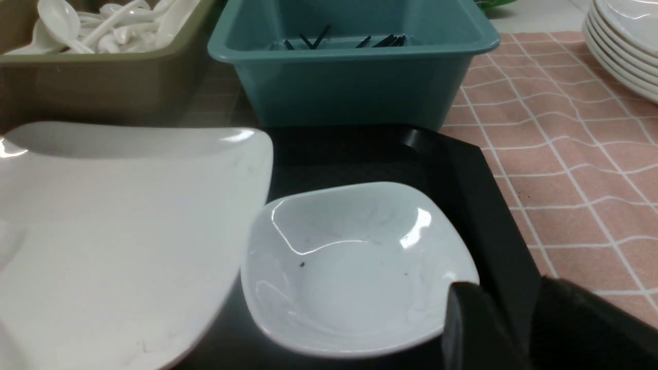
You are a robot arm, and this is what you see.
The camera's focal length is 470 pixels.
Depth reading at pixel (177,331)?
26.1 cm.
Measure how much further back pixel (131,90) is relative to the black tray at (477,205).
8.4 cm.
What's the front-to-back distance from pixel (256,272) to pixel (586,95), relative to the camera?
19.6 cm.
